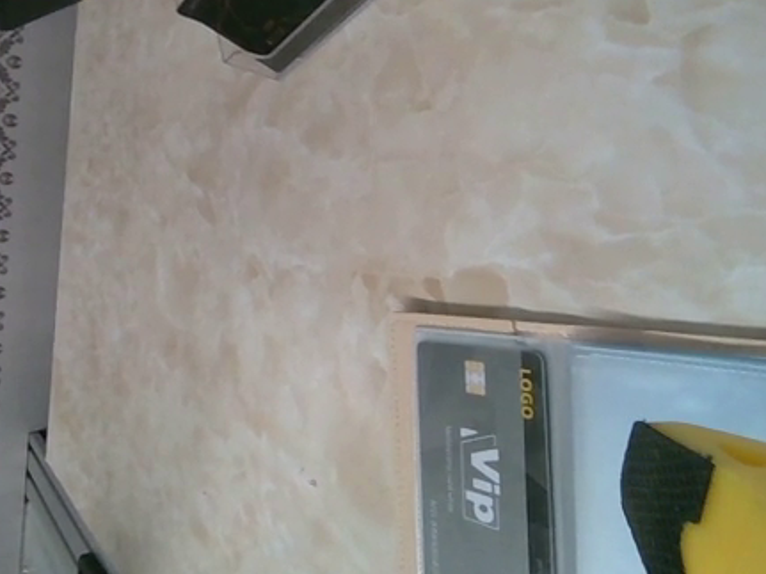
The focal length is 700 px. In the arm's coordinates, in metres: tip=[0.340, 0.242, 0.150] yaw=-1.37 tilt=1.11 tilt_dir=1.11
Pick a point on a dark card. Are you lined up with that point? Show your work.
Dark card: at (477, 470)
Going straight down, the gripper lands at: (762, 381)
Offset right in the image ~ -0.089 m
Offset up in the image ~ -0.038 m
Image right, in the arm's axes = (cos(yaw), sin(yaw)) = (cos(-1.37), sin(-1.37)) = (0.199, -0.980)
Image up, in the arm's axes = (-sin(yaw), cos(yaw)) = (0.980, 0.199)
Move = offset right * image right + offset up * image up = -0.089 * (0.199, -0.980) + (-0.038) * (0.980, 0.199) = (-0.055, 0.080) m
Goal = tip + move = (0.340, 0.242) + (-0.055, 0.080) = (0.285, 0.322) m
Length of the move = sqrt((-0.055)**2 + 0.080**2) = 0.097 m
Lined up (within 0.02 m)? 0.097 >= 0.02, so no
